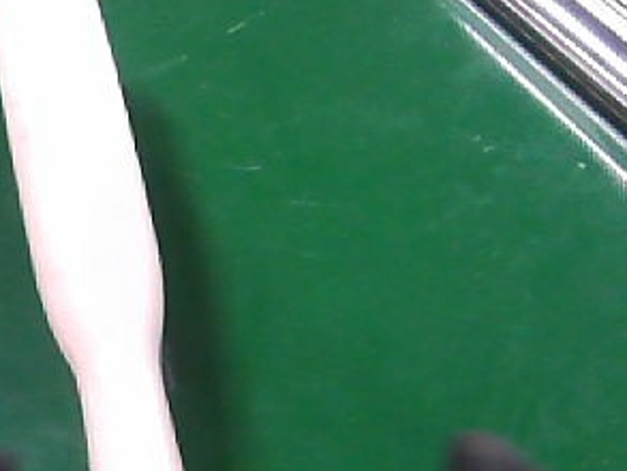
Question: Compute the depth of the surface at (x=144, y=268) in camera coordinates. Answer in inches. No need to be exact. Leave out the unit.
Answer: 12

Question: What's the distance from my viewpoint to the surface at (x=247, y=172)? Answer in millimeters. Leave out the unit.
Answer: 401

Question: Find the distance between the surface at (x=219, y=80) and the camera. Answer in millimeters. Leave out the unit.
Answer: 423

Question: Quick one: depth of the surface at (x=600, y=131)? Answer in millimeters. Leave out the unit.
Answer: 427

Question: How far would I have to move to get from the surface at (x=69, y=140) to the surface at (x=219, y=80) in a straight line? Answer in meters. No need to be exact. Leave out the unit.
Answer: 0.11

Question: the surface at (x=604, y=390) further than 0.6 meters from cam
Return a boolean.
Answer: False

